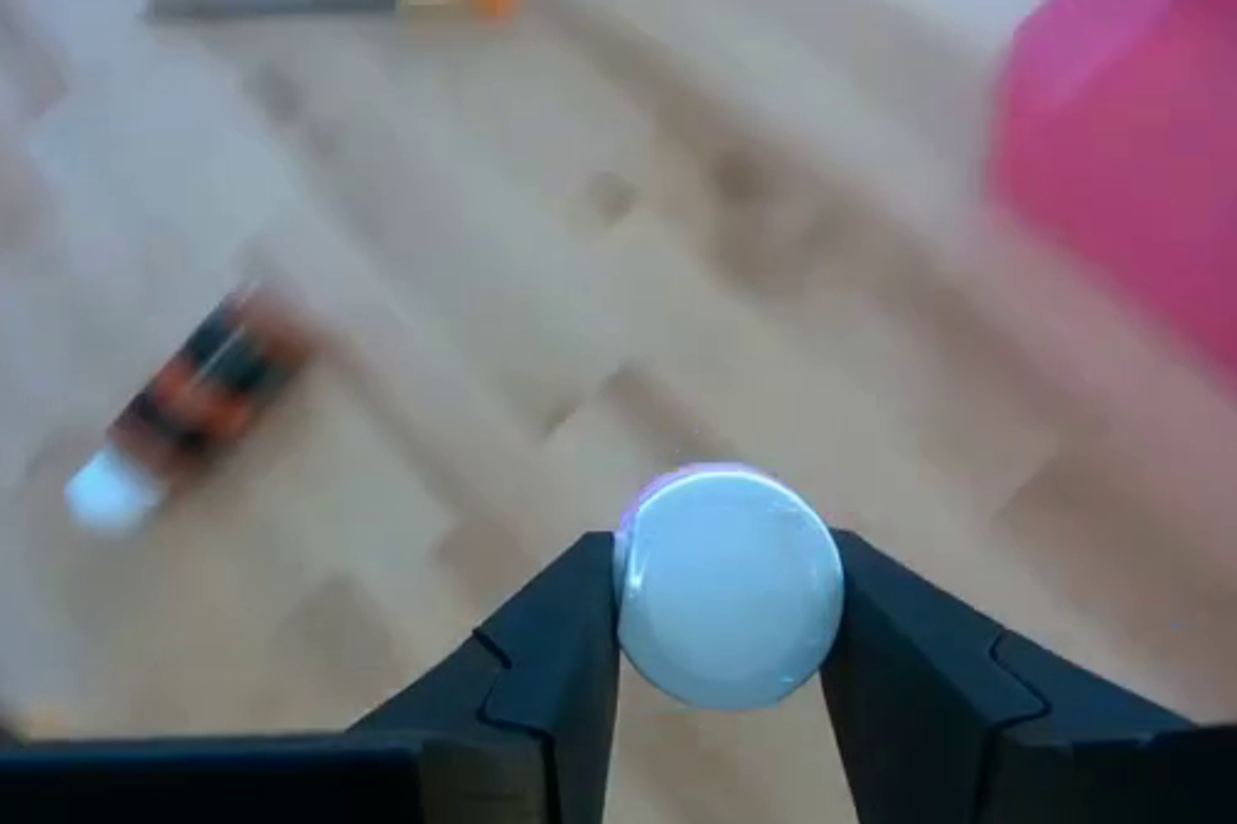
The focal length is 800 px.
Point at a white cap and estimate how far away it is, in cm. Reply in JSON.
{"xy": [726, 554], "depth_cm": 9.0}
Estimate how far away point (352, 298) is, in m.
0.32
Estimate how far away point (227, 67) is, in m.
0.35
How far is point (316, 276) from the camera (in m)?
0.32
